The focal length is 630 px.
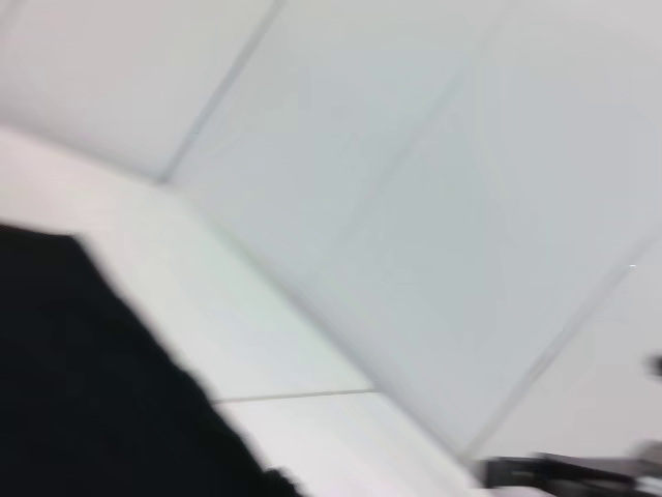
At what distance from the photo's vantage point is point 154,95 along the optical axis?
108.9 cm

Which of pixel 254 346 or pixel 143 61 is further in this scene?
pixel 143 61

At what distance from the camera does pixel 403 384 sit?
96.8cm

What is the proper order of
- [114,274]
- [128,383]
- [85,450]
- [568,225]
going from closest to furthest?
[85,450], [128,383], [114,274], [568,225]

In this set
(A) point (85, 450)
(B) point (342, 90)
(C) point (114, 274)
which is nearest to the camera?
(A) point (85, 450)

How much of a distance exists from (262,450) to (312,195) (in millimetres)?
578

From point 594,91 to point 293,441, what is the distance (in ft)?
2.112

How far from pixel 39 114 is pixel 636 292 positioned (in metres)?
0.891

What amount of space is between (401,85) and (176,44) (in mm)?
384

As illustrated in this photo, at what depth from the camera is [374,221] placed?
1.030 meters

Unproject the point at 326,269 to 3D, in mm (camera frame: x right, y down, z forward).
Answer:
(4, 31, 1058)

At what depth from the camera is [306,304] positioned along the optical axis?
106.3 centimetres

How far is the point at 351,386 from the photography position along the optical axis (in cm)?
87.7

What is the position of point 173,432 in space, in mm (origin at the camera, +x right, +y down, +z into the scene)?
(-123, 147, 516)

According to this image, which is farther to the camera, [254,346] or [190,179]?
[190,179]

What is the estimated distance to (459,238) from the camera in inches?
37.84

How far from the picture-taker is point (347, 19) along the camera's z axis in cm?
110.7

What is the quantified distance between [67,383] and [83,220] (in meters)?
0.334

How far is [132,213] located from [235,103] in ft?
1.255

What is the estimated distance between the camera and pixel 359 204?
3.437 feet

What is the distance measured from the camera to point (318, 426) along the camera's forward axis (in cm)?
70.6

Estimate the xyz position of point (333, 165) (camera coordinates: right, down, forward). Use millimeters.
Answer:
(16, -149, 1080)

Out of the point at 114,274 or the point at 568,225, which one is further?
the point at 568,225
